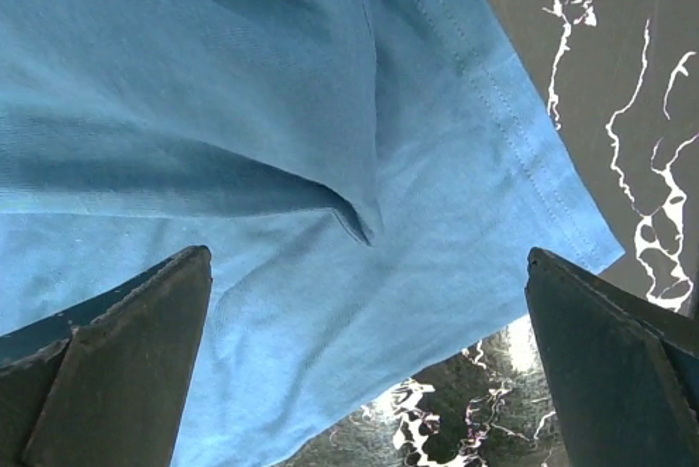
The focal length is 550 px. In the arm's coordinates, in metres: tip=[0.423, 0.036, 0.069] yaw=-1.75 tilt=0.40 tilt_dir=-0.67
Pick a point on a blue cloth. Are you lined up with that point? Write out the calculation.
Blue cloth: pixel (240, 51)
Going straight down, the gripper lands at: (349, 209)
Gap right in the picture ~ -0.027 m
Gap up in the picture ~ 0.053 m
Picture right, in the arm's axes = (cos(yaw), sin(yaw)) = (cos(-1.75), sin(-1.75)) = (-0.178, -0.984)
Picture up, in the arm's axes = (-sin(yaw), cos(yaw)) = (0.984, -0.178)
Move = gap right * picture right + gap up * picture up = -0.027 * (-0.178, -0.984) + 0.053 * (0.984, -0.178) = (0.057, 0.017) m
Goal = tip + move = (0.423, 0.036) + (0.057, 0.017) = (0.480, 0.053) m
Distance to move = sqrt(0.057**2 + 0.017**2) = 0.059 m
Lined up (within 0.02 m)? 0.059 >= 0.02, so no
